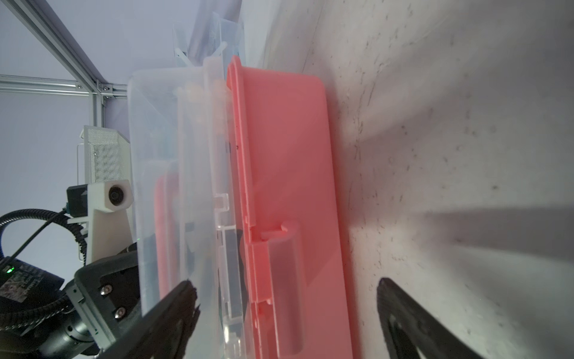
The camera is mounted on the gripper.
Estimate the distance between the camera and the point at (x=65, y=78). I need it in millimeters. Roughly is fine.
Answer:
585 millimetres
For this image, determine the depth of the point at (x=499, y=161). I need it in millimeters. Roughly is fine.
Answer:
78 millimetres
Which is further into the scene, the point at (x=237, y=161) or the point at (x=108, y=119)?
Answer:
The point at (x=108, y=119)
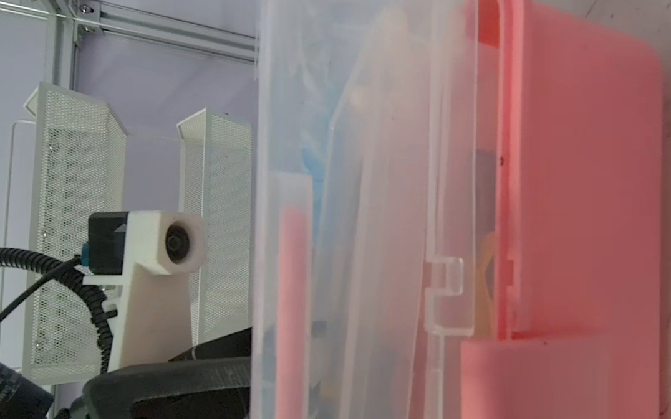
Estimate the distance between the camera and the point at (x=668, y=26). I need it in millimeters. Roughly is fine.
Answer:
148 millimetres
For this image, determine the depth of the point at (x=103, y=394). I need it in millimeters. Roughly is fine.
Answer:
180 millimetres
Which is further into the scene, the point at (x=128, y=34) or the point at (x=502, y=319)?
Answer:
The point at (x=128, y=34)
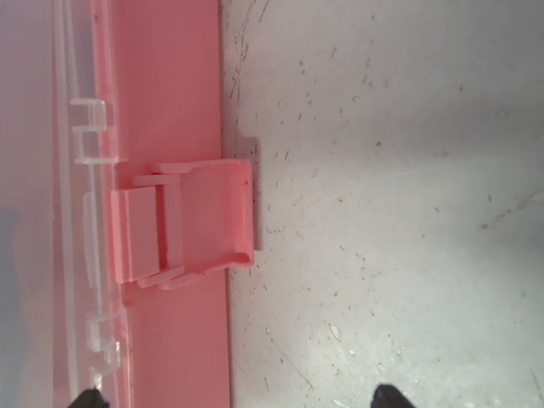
Estimate the distance between the camera and the point at (x=535, y=248). I need it in millimeters. Roughly is fine.
Answer:
130 millimetres
For this image, determine the depth of the point at (x=161, y=377). I need it in millimeters. Roughly is fine.
Answer:
160 millimetres
Which is further into the scene, the point at (x=315, y=394) or the point at (x=160, y=14)?
Answer:
The point at (x=315, y=394)
